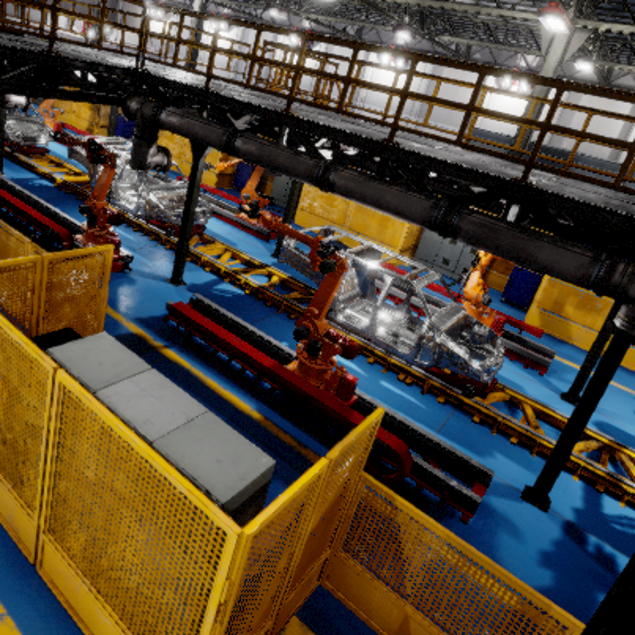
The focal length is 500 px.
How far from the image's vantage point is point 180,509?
346cm

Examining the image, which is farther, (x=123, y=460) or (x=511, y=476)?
(x=511, y=476)

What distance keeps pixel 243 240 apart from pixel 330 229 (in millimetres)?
4023

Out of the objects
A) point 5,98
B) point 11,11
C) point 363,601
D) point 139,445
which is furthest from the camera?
point 11,11

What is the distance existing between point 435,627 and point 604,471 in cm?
503

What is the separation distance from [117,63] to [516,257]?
8.96m

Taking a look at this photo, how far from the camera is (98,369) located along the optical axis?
4145 mm

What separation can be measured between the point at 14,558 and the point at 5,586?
0.28m

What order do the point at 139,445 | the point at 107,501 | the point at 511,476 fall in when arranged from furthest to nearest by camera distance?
the point at 511,476, the point at 107,501, the point at 139,445

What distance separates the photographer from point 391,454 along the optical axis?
7146 millimetres

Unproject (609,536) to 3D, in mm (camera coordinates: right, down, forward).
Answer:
(3935, 2928, 7860)

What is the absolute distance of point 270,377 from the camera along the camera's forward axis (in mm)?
8429

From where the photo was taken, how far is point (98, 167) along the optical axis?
43.0ft

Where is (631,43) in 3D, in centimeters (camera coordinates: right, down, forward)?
(1232, -1097, 2021)

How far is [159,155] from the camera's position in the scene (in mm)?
10172

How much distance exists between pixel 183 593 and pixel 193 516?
25.9 inches

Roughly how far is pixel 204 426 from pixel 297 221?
1448cm

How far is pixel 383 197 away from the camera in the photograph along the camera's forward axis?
7353 millimetres

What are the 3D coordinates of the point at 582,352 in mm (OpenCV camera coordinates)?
(6687, 766, 13982)

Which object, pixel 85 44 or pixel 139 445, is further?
pixel 85 44

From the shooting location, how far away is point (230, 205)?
1630 cm

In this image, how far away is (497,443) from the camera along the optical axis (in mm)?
9074
